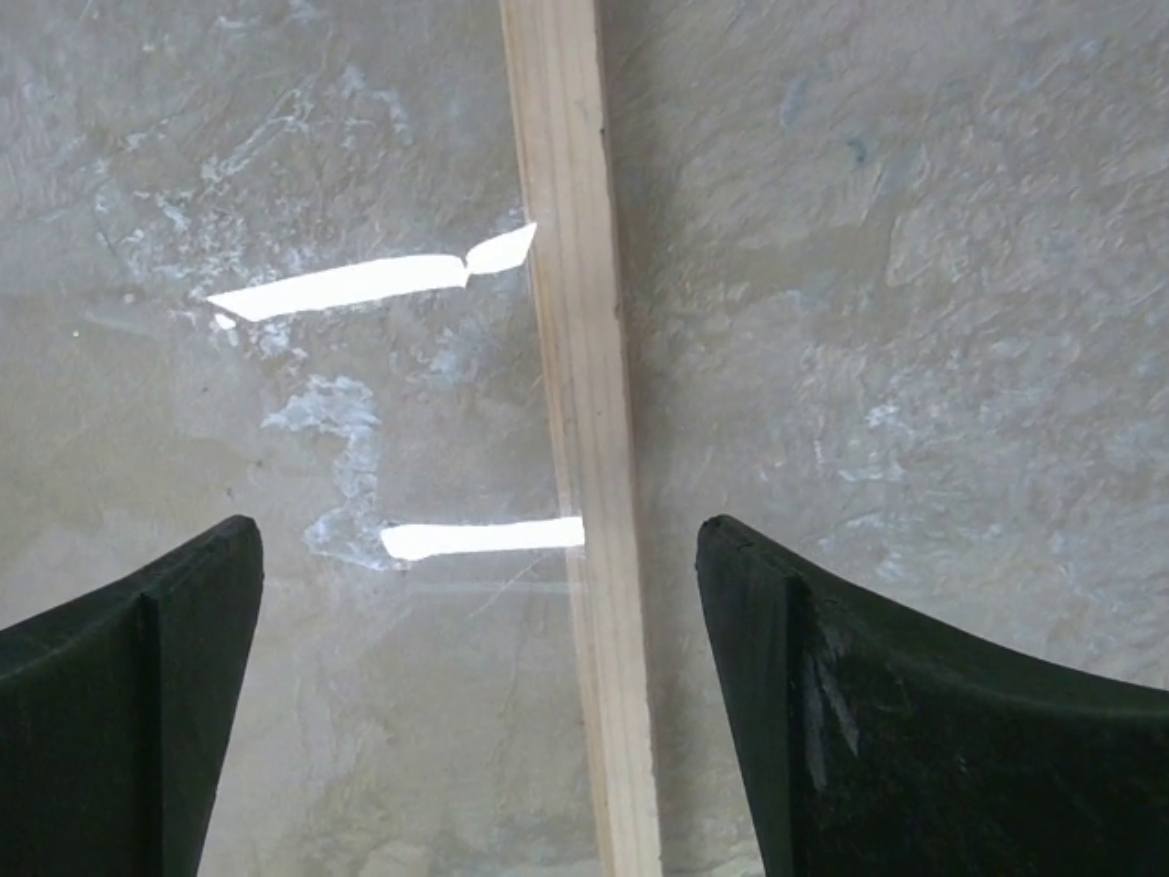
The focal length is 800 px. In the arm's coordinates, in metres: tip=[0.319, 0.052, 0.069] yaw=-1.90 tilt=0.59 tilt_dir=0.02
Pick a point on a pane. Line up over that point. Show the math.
Pane: pixel (8, 174)
Going straight down, the gripper lands at: (533, 433)
Gap right in the image ≈ -0.139 m
Gap up in the image ≈ 0.063 m
Image right, in the arm's axes = (cos(yaw), sin(yaw)) = (cos(-1.90), sin(-1.90)) = (-0.323, -0.946)
Image up, in the arm's axes = (-sin(yaw), cos(yaw)) = (0.946, -0.323)
Move = gap right · image right + gap up · image up = -0.139 · (-0.323, -0.946) + 0.063 · (0.946, -0.323) = (0.104, 0.111) m
New position = tip + move = (0.319, 0.052) + (0.104, 0.111) = (0.423, 0.163) m
Distance to move = √(0.104² + 0.111²) = 0.152 m
Lined up before the move (within 0.02 m)? 0.152 ≥ 0.02, so no
